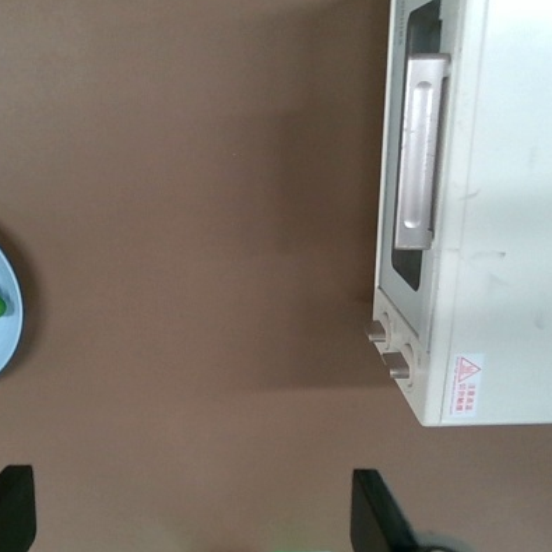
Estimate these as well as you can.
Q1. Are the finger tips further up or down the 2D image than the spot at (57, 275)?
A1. Down

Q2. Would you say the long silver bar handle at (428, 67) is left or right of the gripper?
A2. Right

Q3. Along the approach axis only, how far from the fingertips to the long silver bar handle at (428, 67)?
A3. 22.4cm

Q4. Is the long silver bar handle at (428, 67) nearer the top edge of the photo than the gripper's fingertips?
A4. Yes

